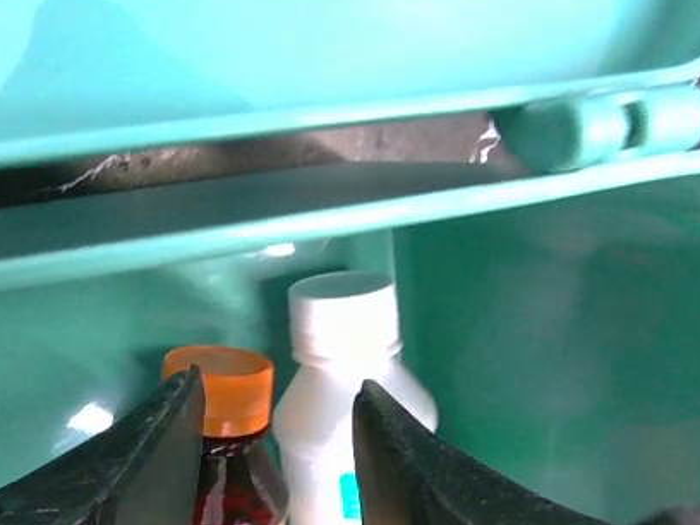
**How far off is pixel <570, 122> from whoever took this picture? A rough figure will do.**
Roughly 8 cm.

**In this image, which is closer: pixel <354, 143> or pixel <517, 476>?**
pixel <517, 476>

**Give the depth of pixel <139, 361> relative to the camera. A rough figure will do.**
Roughly 19 cm.

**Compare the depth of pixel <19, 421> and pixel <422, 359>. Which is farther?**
Pixel <422, 359>, it's more distant.

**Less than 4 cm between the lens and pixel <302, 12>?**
No.

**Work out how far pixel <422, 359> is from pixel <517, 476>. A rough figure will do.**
Looks like 5 cm.

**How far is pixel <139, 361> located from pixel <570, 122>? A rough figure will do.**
I get 15 cm.

